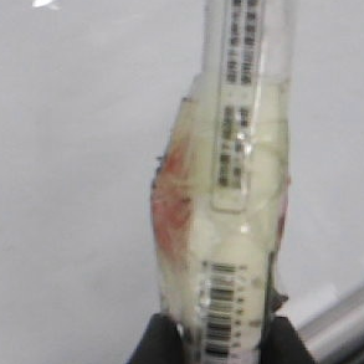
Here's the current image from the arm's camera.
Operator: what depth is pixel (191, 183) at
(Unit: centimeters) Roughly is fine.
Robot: Depth: 10 cm.
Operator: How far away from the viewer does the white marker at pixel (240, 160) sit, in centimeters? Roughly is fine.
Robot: The white marker at pixel (240, 160) sits about 10 cm away.
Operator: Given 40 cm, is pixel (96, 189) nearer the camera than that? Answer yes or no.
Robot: yes
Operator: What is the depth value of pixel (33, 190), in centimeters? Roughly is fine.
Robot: That's 21 cm.
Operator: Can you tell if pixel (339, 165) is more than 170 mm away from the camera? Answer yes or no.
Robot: yes
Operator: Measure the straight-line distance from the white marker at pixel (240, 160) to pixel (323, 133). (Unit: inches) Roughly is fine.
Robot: roughly 6 in
